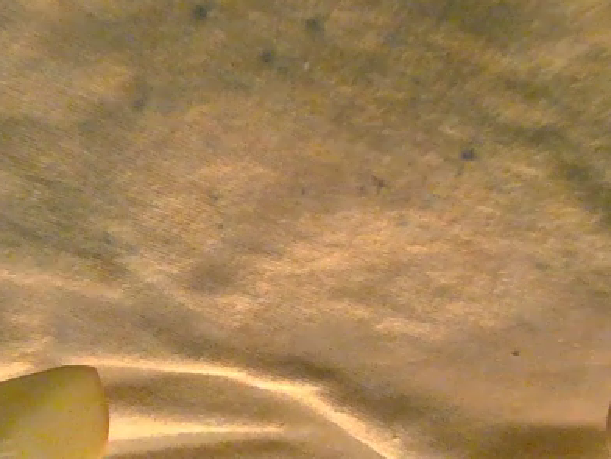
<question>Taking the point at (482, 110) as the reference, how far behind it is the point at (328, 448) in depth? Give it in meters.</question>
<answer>approximately 0.036 m</answer>
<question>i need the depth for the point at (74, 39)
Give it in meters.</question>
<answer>approximately 0.092 m</answer>
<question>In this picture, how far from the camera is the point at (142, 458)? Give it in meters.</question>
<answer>approximately 0.132 m</answer>
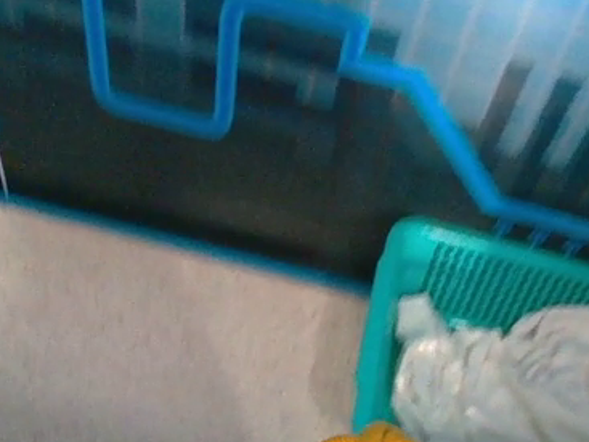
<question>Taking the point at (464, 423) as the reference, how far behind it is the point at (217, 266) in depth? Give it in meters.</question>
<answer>approximately 0.126 m</answer>
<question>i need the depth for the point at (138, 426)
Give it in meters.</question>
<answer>approximately 0.551 m</answer>
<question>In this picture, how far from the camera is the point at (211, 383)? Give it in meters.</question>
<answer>approximately 0.588 m</answer>
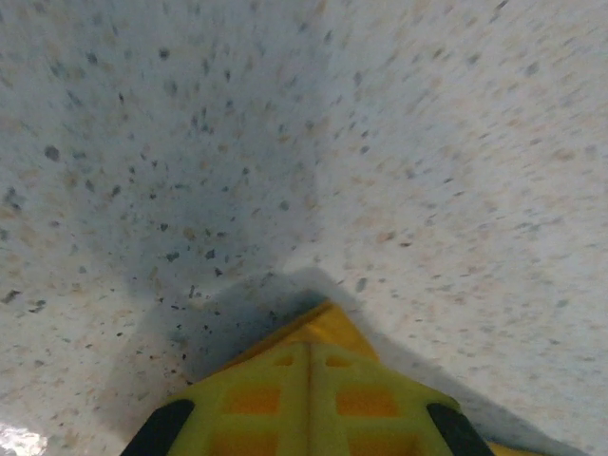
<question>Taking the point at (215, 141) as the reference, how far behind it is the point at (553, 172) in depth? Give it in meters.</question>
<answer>approximately 0.039 m</answer>
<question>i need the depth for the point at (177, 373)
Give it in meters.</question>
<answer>approximately 0.111 m</answer>
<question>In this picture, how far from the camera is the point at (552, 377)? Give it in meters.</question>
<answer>approximately 0.157 m</answer>
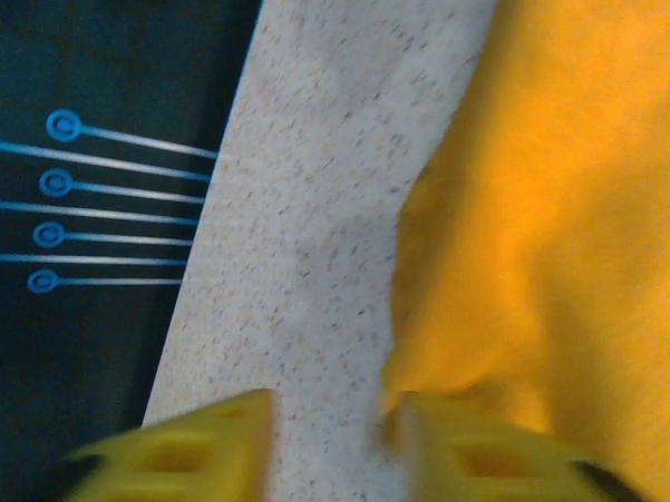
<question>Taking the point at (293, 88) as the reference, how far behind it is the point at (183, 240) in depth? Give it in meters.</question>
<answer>approximately 0.105 m</answer>
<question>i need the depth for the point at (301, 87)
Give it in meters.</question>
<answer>approximately 0.226 m</answer>
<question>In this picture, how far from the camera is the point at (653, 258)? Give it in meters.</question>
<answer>approximately 0.109 m</answer>
